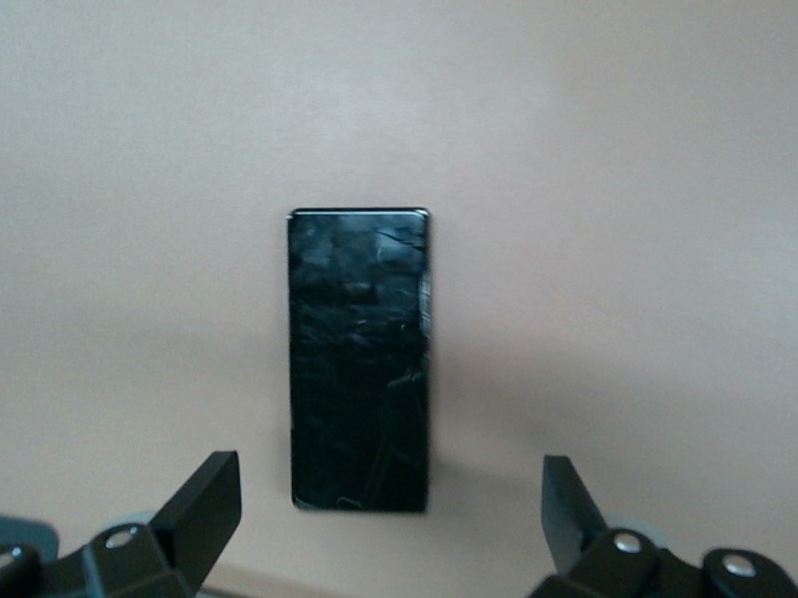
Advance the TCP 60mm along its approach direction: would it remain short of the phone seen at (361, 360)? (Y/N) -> Y
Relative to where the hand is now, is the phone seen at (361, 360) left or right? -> left
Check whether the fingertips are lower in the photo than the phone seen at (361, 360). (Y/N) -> Y
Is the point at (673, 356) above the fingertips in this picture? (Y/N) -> Y
